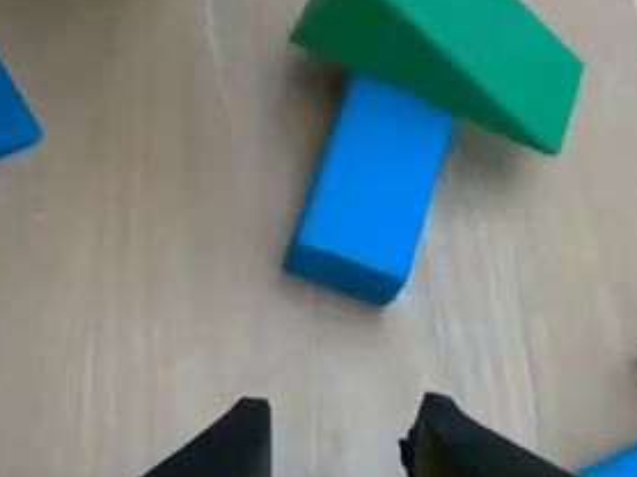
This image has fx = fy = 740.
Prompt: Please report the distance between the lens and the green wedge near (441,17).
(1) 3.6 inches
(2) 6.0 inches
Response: (2) 6.0 inches

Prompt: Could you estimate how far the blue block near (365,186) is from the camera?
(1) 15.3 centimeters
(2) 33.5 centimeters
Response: (1) 15.3 centimeters

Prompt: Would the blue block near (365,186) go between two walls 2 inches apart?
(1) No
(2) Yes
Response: (2) Yes

